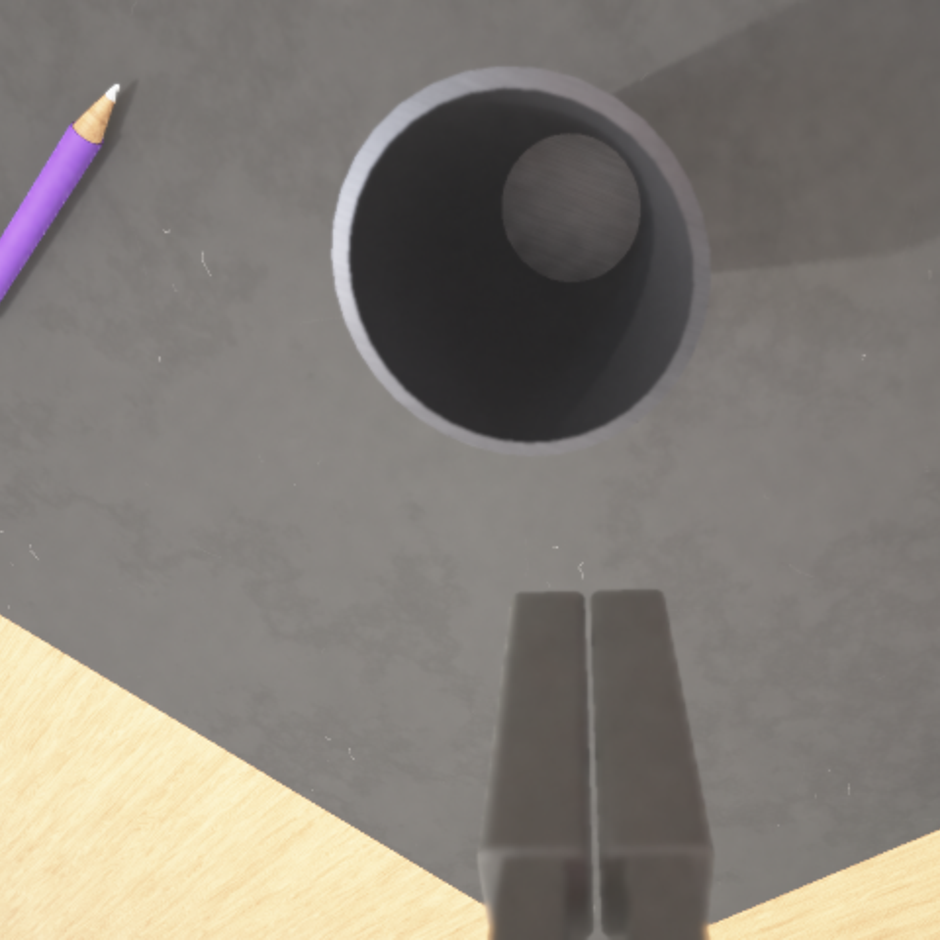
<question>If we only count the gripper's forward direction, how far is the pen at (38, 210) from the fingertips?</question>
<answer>About 16.0 centimeters.</answer>
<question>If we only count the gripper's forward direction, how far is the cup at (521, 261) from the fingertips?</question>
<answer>About 14.8 centimeters.</answer>
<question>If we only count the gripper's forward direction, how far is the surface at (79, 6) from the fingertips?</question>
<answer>About 16.4 centimeters.</answer>
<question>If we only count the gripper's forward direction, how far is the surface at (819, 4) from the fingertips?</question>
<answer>About 14.3 centimeters.</answer>
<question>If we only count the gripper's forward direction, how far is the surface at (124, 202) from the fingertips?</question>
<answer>About 16.6 centimeters.</answer>
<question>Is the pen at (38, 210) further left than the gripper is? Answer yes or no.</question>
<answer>Yes</answer>
